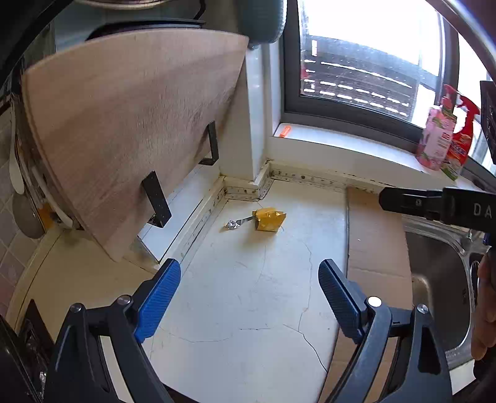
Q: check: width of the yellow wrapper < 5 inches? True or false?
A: true
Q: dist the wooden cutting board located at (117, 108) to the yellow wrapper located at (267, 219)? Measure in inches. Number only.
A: 12.2
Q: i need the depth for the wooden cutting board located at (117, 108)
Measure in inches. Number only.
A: 3.9
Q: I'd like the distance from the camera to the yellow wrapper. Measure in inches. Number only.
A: 14.4
